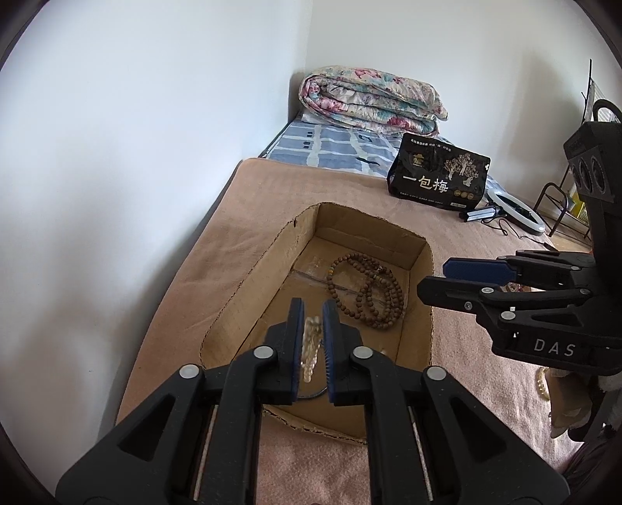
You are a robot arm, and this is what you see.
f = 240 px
ok so the surface at (192, 103) and the surface at (359, 175), which one is further away from the camera in this shot
Answer in JSON.
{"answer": "surface at (359, 175)"}
How much distance separates the camera from the surface at (245, 205) in cm? Answer in JSON.
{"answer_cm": 41.9}
Estimate depth: the surface at (422, 193). Measure in cm. Answer in JSON.
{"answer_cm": 49.5}
Tell me the distance from the viewpoint to the surface at (368, 238). Measure in cm. Answer in JSON.
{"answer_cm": 33.3}
